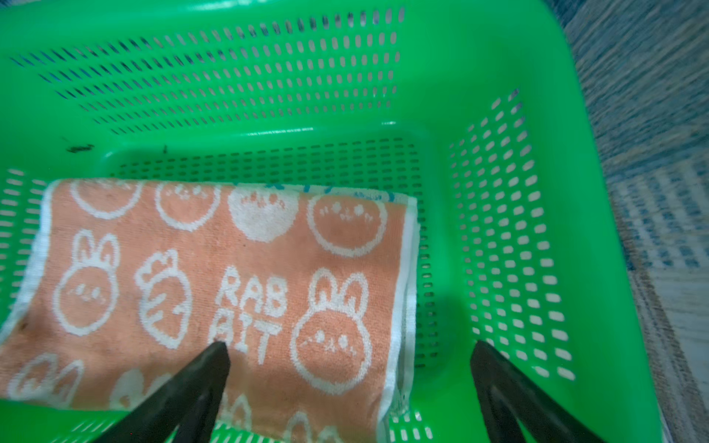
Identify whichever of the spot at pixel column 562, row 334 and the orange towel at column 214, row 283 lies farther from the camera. The orange towel at column 214, row 283 is the more distant one.
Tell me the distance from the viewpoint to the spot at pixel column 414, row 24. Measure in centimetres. 14.3cm from the camera.
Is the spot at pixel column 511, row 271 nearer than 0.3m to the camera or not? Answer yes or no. Yes.
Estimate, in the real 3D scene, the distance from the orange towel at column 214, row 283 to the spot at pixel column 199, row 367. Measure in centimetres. They're about 10.3cm apart.
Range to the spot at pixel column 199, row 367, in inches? It's 3.1in away.
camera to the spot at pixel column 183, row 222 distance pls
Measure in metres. About 0.176m from the camera.
